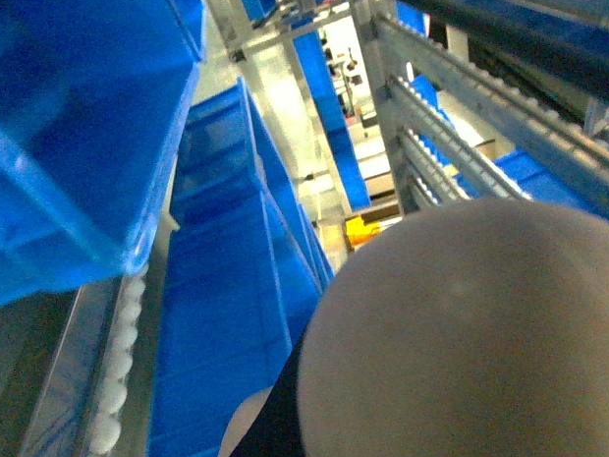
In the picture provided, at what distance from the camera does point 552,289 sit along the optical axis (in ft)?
0.200

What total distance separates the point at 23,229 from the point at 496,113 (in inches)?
23.28

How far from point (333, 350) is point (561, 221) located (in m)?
0.046

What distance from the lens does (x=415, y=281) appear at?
0.225ft

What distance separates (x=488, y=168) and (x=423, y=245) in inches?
25.93

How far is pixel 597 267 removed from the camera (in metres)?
0.062

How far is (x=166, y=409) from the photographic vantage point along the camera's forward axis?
15.98 inches

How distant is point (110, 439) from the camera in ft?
1.294

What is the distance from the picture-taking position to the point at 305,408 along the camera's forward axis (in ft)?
0.243

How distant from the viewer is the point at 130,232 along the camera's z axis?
0.192 m

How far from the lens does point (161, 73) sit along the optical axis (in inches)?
20.98

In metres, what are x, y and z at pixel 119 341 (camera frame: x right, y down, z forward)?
(-0.215, 0.132, 0.461)

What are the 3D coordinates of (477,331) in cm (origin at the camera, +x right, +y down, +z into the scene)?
(2.7, 1.6, 6.0)

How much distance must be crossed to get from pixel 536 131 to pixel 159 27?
0.492 metres

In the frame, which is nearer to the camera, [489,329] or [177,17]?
[489,329]

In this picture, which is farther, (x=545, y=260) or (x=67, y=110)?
(x=67, y=110)

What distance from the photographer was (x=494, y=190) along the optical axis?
63.6 centimetres

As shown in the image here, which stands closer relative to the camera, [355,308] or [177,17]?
[355,308]

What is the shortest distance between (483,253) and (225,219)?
60.9 cm

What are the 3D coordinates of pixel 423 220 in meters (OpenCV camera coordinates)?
(0.023, -0.002, 0.076)

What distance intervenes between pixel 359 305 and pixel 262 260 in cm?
48.7
